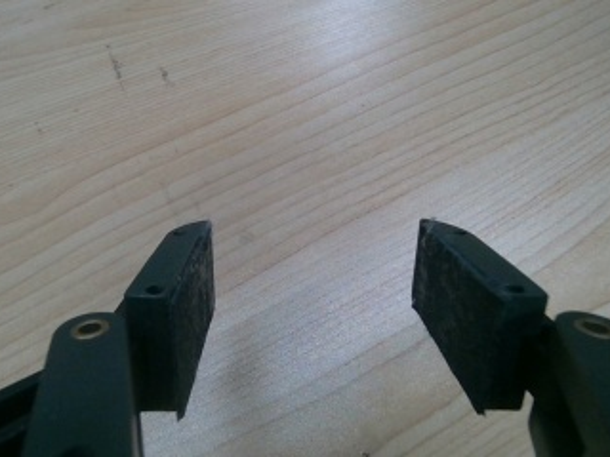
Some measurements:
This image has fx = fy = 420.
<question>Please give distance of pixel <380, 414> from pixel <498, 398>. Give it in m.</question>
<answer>roughly 0.056 meters</answer>
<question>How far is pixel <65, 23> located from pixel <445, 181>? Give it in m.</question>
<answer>Just about 0.216 meters.</answer>
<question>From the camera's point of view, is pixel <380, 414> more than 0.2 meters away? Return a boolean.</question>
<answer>False</answer>
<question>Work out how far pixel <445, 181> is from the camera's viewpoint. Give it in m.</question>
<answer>About 0.166 meters.</answer>
